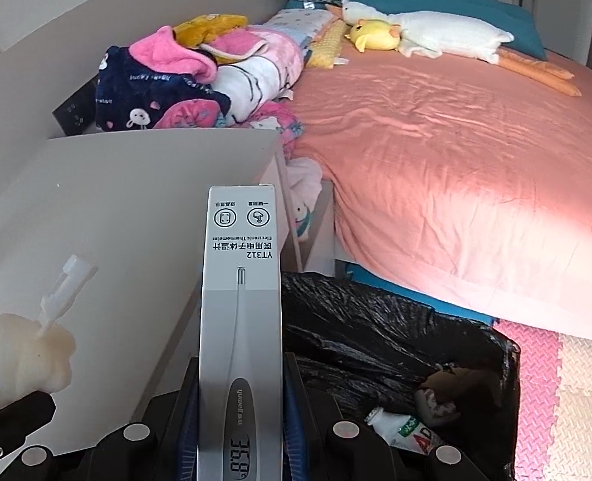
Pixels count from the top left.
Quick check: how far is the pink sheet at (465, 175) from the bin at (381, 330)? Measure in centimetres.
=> 56.8
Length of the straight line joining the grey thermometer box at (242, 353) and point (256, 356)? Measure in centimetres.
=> 0.5
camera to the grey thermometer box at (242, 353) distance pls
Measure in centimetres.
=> 10.2
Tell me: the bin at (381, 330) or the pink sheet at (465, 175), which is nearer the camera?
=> bin
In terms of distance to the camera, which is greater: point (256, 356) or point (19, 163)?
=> point (19, 163)
